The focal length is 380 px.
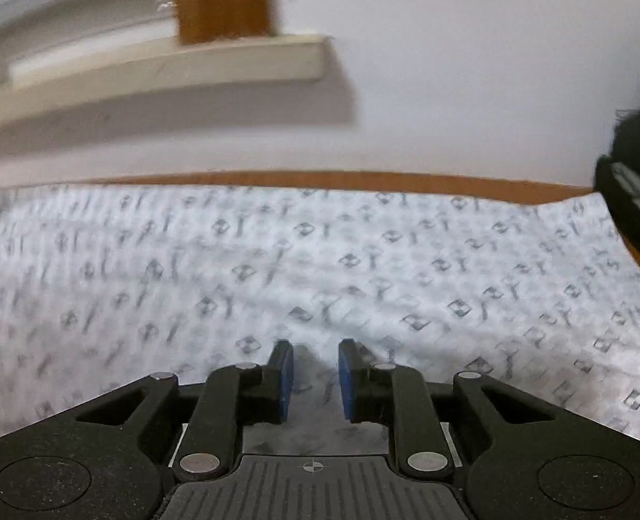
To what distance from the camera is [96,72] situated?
23.0 cm

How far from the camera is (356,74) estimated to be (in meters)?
0.24

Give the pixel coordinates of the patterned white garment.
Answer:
[307,264]

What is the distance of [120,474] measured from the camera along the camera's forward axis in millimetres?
48

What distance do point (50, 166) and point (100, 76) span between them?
0.15 m

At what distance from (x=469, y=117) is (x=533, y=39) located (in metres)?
0.08

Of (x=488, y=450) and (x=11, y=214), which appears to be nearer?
(x=488, y=450)

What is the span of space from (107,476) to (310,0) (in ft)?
0.88

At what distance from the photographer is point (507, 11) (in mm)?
193

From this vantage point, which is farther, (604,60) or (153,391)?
(604,60)

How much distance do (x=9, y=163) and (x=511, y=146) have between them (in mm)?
493

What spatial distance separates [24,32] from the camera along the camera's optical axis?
0.958 ft

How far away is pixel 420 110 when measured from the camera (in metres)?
0.25

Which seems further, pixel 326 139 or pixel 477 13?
pixel 326 139

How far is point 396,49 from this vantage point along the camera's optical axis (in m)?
0.23

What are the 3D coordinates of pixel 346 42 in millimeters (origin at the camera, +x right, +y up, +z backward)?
(19, 145, -232)

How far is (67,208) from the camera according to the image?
22.8 cm

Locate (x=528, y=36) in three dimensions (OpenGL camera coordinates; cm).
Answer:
(14.0, 14.8, -20.0)
